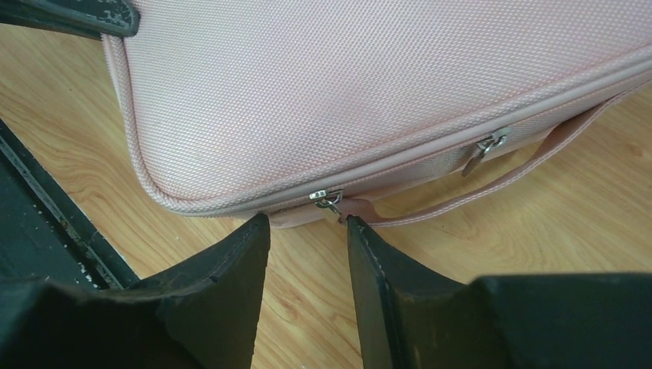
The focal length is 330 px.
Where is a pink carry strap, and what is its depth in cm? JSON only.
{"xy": [500, 181], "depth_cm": 18.6}
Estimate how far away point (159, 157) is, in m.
0.134
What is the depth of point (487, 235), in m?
0.192
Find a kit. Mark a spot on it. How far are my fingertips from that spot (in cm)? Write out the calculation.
Where the fingertips would meet: pixel (309, 222), depth ≈ 14.9 cm
Kit: pixel (369, 92), depth ≈ 12.2 cm
Forward = object depth - fingertip depth = 12.2 - 14.9 = -2.7 cm
Right of the fingertips ≈ 2.3 cm
Down from the fingertips ≈ -5.1 cm
Distance = √(forward² + right² + down²) = √((-2.7)² + 2.3² + (-5.1)²) = 6.2 cm
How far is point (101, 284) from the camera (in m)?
0.233
